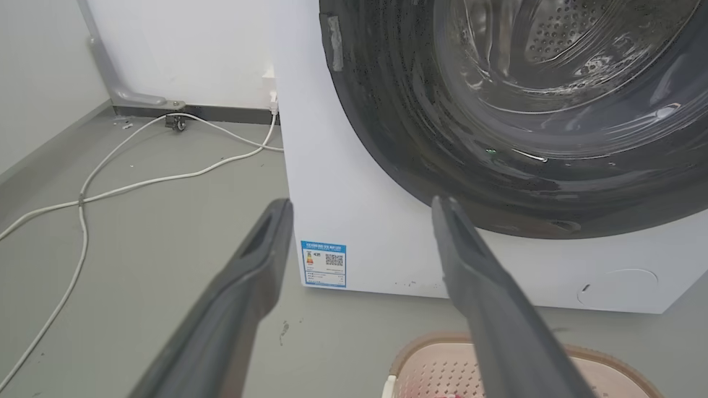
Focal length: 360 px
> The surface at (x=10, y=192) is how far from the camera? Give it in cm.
87.5 cm.
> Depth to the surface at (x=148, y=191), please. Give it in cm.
88.1 cm.
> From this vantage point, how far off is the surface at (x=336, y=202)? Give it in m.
0.480 m.
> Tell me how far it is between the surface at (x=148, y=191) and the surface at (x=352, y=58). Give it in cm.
76.1 cm.
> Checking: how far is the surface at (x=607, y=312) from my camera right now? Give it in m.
0.602 m.
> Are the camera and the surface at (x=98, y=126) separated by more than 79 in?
No.
